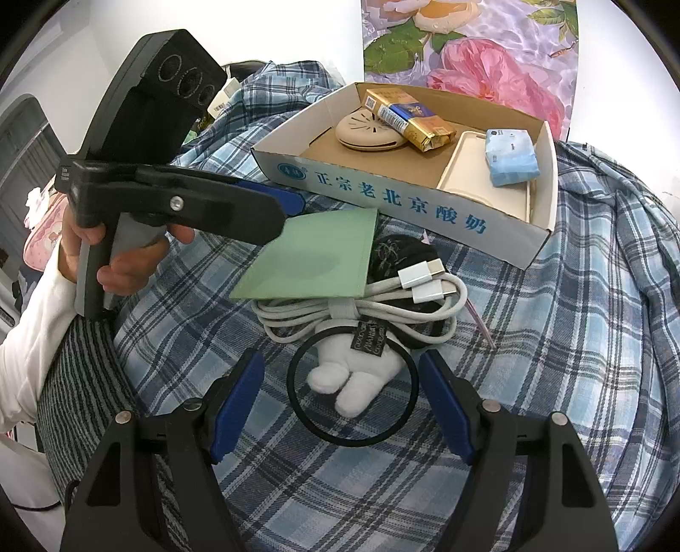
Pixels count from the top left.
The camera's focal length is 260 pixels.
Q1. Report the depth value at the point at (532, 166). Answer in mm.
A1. ~136mm.

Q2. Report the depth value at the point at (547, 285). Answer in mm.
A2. ~120mm.

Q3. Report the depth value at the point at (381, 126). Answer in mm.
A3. ~224mm.

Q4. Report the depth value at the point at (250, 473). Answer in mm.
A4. ~100mm.

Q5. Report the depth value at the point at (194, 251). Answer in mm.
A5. ~200mm.

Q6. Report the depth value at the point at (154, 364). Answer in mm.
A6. ~143mm.

